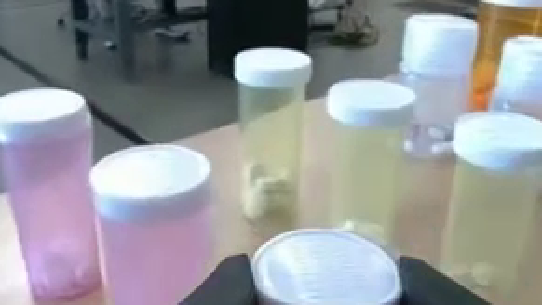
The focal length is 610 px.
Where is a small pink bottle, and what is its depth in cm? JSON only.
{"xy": [38, 119], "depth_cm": 16.1}
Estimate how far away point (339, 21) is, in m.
3.84
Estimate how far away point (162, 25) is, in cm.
329.2
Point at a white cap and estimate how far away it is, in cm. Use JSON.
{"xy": [326, 274], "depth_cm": 10.3}
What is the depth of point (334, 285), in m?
0.10
